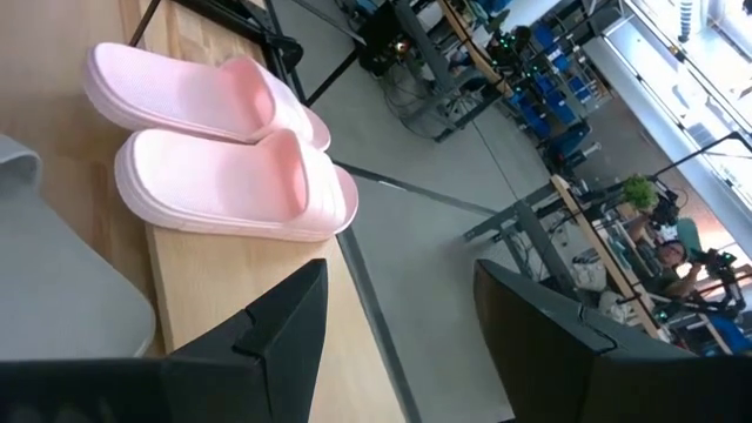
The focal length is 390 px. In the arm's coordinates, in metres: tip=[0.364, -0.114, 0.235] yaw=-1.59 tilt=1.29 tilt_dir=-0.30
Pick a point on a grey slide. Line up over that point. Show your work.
Grey slide: at (60, 294)
Spot straight below the gripper: below the picture
Offset right in the picture ≈ -0.073 m
Offset up in the picture ≈ 0.071 m
Picture right, in the arm's axes = (cos(yaw), sin(yaw)) = (cos(-1.59), sin(-1.59)) = (-0.019, -1.000)
Picture up, in the arm's axes = (-sin(yaw), cos(yaw)) = (1.000, -0.019)
Move = offset right × picture right + offset up × picture up = -0.073 × (-0.019, -1.000) + 0.071 × (1.000, -0.019) = (0.072, 0.072) m
Target = tip + move = (0.364, -0.114) + (0.072, 0.072) = (0.436, -0.042) m
Distance to move = √(0.072² + 0.072²) = 0.102 m
Lined up before moving (within 0.02 m)? 0.102 ≥ 0.02, so no
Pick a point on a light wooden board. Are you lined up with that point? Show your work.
Light wooden board: at (223, 294)
Spot straight below the gripper: below the picture
Offset right in the picture ≈ 0.018 m
Offset up in the picture ≈ 0.102 m
Picture right, in the arm's axes = (cos(yaw), sin(yaw)) = (cos(-1.59), sin(-1.59)) = (-0.019, -1.000)
Picture up, in the arm's axes = (-sin(yaw), cos(yaw)) = (1.000, -0.019)
Move = offset right × picture right + offset up × picture up = 0.018 × (-0.019, -1.000) + 0.102 × (1.000, -0.019) = (0.102, -0.020) m
Target = tip + move = (0.364, -0.114) + (0.102, -0.020) = (0.466, -0.134) m
Distance to move = √(0.102² + (-0.020)²) = 0.104 m
Lined up (within 0.02 m)? 0.104 ≥ 0.02, so no
